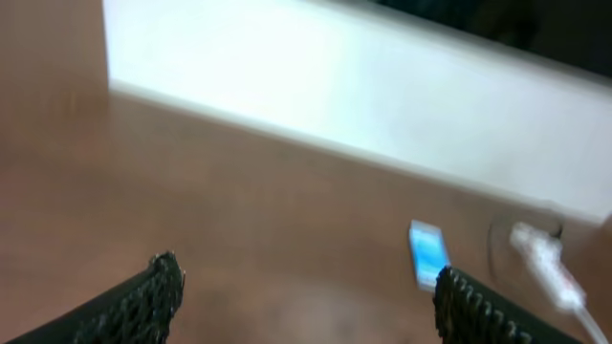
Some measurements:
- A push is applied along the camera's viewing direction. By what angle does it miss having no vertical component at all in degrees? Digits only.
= 33
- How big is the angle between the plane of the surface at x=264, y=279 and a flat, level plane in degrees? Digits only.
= 0
